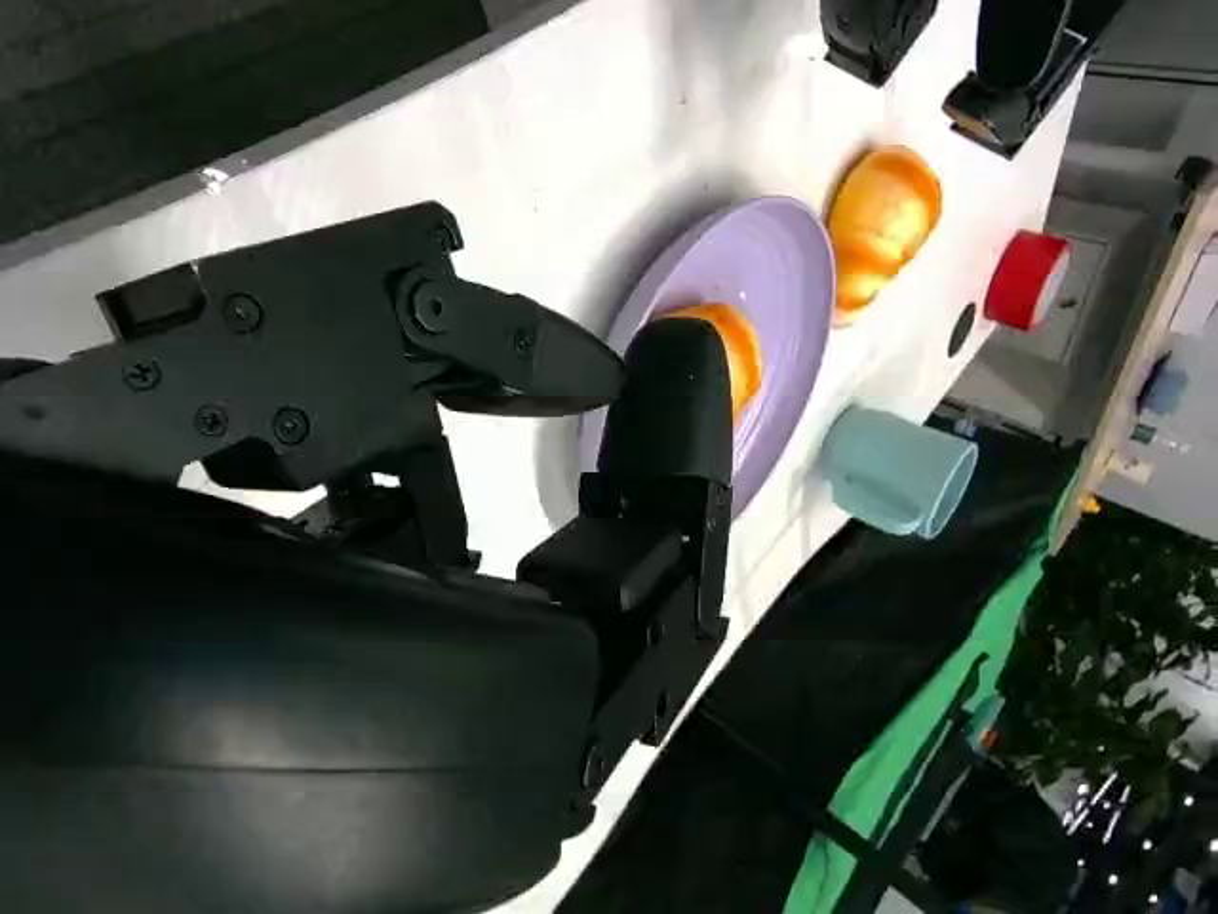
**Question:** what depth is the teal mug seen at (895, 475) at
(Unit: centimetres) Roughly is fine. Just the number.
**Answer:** 54

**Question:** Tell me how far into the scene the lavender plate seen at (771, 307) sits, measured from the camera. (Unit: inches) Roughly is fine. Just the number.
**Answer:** 16

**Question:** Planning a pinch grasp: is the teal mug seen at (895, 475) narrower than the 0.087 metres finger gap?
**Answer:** No

